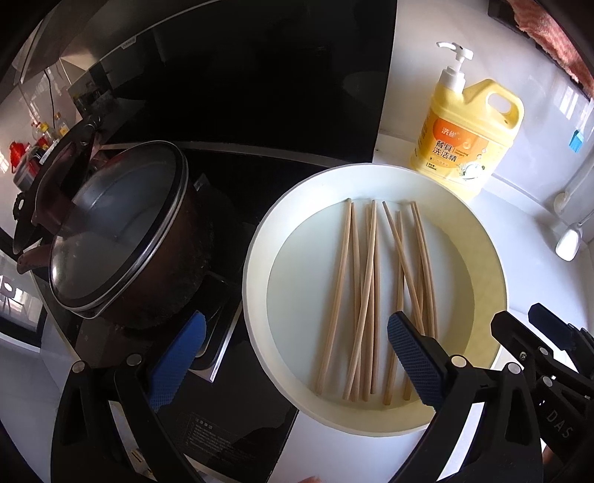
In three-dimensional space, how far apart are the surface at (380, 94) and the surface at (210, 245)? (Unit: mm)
278 mm
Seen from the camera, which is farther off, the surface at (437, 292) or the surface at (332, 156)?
the surface at (332, 156)
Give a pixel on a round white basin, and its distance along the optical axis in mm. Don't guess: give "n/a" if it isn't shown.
(256, 260), 218 mm
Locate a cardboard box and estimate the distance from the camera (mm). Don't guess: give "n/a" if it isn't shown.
n/a
